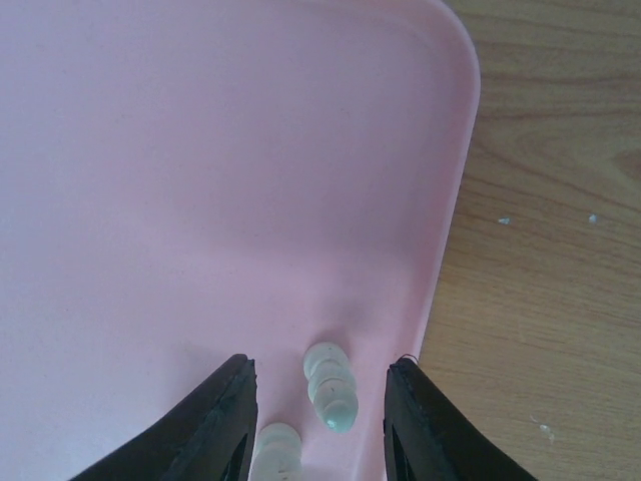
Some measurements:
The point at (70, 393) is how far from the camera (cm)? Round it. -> 14 cm
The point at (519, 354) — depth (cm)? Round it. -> 15 cm
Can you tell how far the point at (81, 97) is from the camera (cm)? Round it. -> 14 cm
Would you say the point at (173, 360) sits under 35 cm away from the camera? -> yes
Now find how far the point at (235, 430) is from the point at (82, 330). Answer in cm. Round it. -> 9 cm
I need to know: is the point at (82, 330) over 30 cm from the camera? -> no
